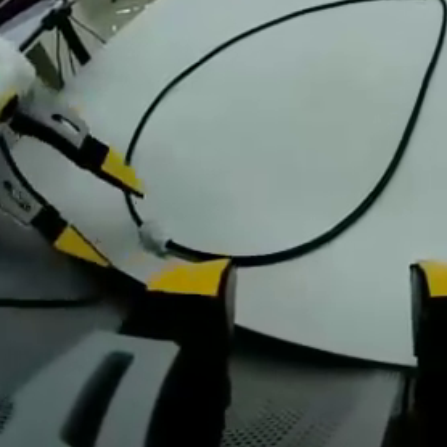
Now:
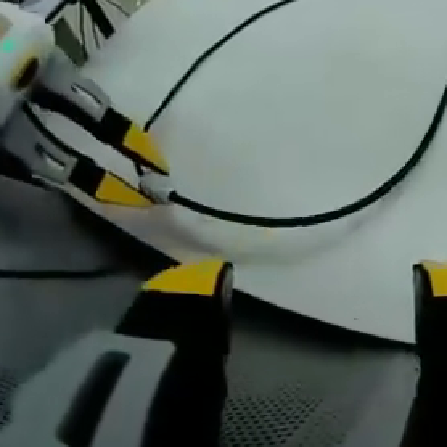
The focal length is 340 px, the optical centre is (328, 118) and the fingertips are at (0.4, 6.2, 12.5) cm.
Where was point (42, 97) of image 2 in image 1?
[22, 124]
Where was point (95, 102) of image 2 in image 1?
[74, 129]
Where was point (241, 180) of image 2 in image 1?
[214, 207]
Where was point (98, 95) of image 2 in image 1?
[77, 123]
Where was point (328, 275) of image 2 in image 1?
[303, 298]
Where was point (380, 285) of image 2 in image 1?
[355, 305]
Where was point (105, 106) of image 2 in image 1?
[84, 134]
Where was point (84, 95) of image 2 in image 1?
[63, 123]
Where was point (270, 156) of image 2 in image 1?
[243, 183]
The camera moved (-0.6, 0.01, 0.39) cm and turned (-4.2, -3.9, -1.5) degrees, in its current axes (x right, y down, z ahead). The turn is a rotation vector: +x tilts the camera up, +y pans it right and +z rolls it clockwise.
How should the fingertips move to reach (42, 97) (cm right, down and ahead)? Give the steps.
In image 1: (22, 124)
Lens distortion: too large to triangulate
Depth ≈ 17.8 cm
Right of the camera ≈ -20.3 cm
Down from the camera ≈ -1.5 cm
From the fingertips = (right, down, depth) - fingertips = (-20.3, -1.5, 17.8) - (0.4, 6.2, 12.5) = (-20.7, -7.7, 5.3) cm
Would closing now pinch that exact spot? no
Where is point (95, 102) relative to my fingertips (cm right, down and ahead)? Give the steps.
In image 1: (74, 129)
Lens distortion: too large to triangulate
Depth ≈ 20.5 cm
Right of the camera ≈ -16.9 cm
Down from the camera ≈ -1.2 cm
From the fingertips = (right, down, depth) - fingertips = (-16.9, -1.2, 20.5) - (0.4, 6.2, 12.5) = (-17.3, -7.4, 8.0) cm
Would closing now pinch that exact spot? no
